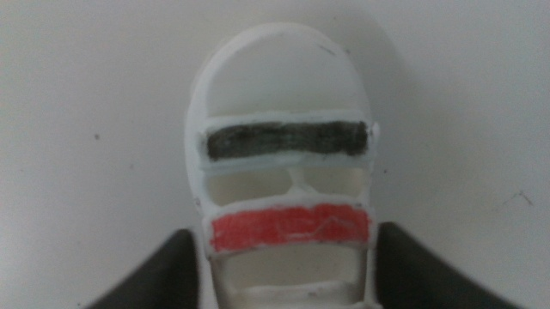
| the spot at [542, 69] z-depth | 15.6 cm. |
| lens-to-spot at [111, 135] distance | 14.6 cm. |
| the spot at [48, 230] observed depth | 15.4 cm. |
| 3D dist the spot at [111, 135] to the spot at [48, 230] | 4.7 cm. |
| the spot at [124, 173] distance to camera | 15.1 cm. |
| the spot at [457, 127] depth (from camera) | 16.0 cm. |
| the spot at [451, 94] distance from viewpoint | 15.5 cm. |
